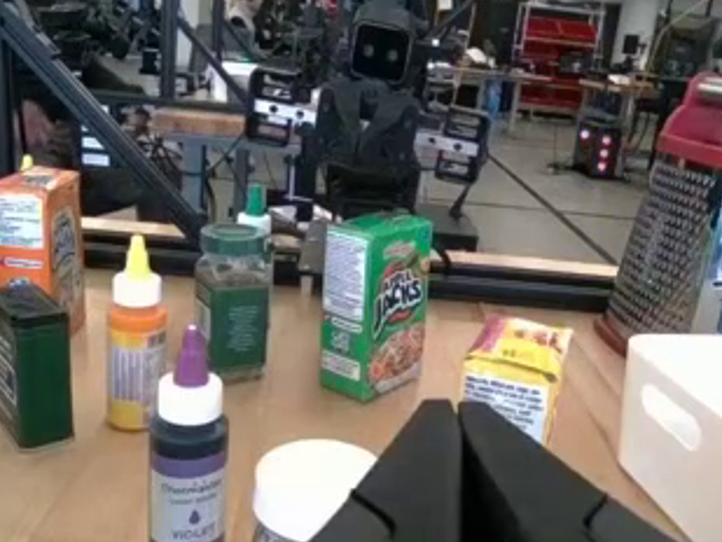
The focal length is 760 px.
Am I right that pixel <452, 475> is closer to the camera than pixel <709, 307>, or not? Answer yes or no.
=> Yes
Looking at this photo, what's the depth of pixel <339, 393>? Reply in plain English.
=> Looks like 21.2 inches.
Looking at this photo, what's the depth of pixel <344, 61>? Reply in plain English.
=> About 23.0 inches.
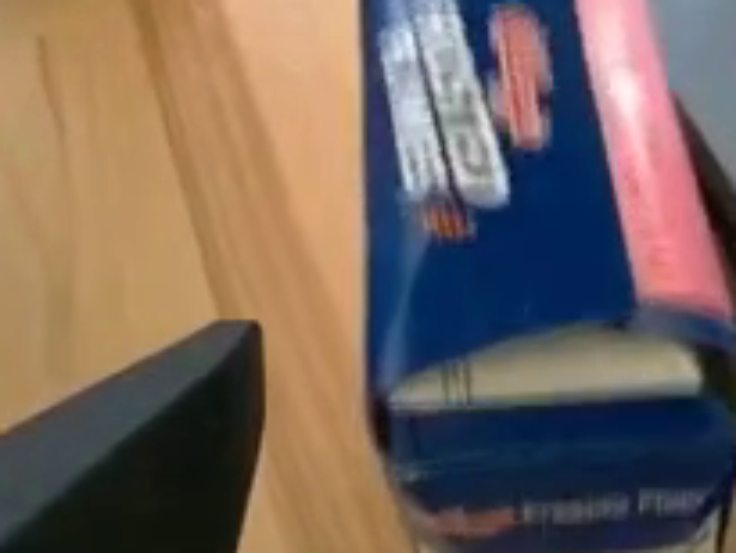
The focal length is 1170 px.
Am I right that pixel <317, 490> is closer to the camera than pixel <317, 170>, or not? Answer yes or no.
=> Yes
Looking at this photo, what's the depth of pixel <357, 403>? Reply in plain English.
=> Looks like 10.2 inches.
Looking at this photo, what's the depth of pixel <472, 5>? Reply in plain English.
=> About 5.4 inches.
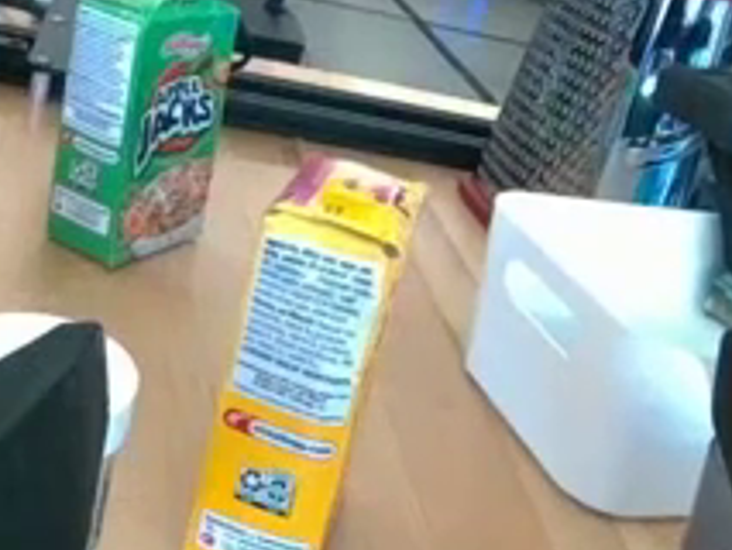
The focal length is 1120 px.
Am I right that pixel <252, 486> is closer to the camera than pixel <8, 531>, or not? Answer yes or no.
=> No
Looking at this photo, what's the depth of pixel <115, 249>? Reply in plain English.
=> Looks like 20.3 inches.
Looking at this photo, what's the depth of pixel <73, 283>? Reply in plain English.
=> About 19.7 inches.
